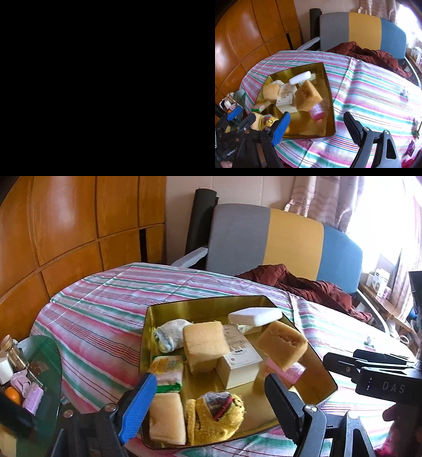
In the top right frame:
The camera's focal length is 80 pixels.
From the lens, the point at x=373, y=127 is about 17.0cm away.
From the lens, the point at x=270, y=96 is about 21.9cm away.
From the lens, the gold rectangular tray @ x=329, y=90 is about 23.2cm away.
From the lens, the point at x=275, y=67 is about 50.0cm away.
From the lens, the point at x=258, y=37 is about 58.5cm away.
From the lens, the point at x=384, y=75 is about 29.0cm away.
